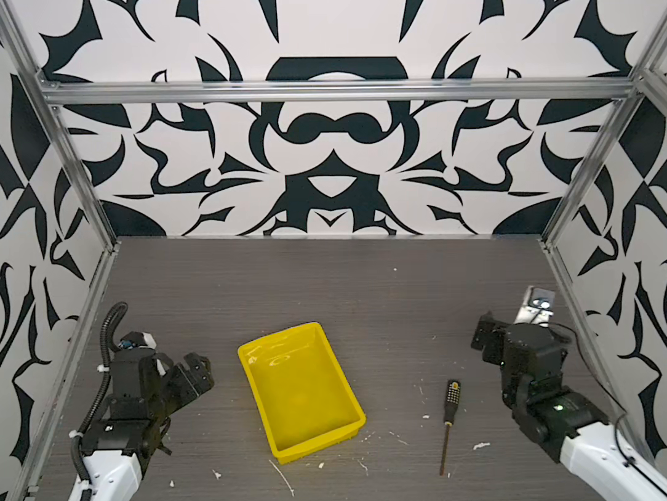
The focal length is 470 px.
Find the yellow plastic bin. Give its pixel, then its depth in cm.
(304, 400), 95.5 cm
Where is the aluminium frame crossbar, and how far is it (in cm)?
(42, 91), 93.5 cm
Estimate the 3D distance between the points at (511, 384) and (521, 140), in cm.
66.3
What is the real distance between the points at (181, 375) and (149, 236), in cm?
62.9
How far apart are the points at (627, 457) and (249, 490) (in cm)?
59.4
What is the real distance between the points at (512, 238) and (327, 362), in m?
0.666
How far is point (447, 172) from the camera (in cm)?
113.6
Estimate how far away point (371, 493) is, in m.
0.837
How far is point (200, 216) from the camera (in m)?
1.237
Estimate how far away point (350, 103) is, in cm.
100.2
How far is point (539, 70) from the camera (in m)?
0.944
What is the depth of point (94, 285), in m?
1.210
